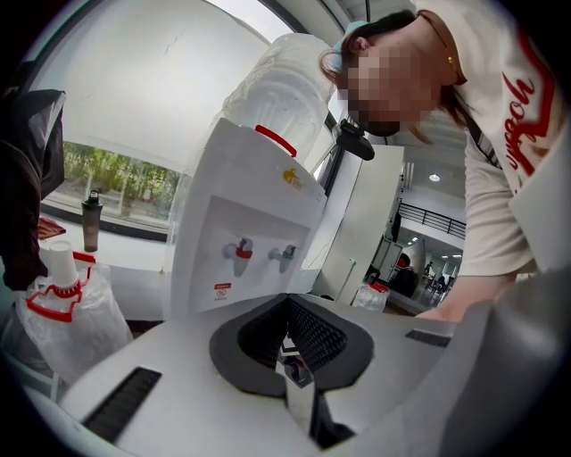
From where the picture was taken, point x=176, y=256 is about 14.0 cm away.
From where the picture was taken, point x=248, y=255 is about 19.5 cm away.
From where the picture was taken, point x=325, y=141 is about 136.5 cm away.
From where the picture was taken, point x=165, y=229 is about 64.8 cm away.
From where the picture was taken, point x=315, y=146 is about 131.5 cm away.
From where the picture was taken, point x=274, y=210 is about 22.2 cm away.
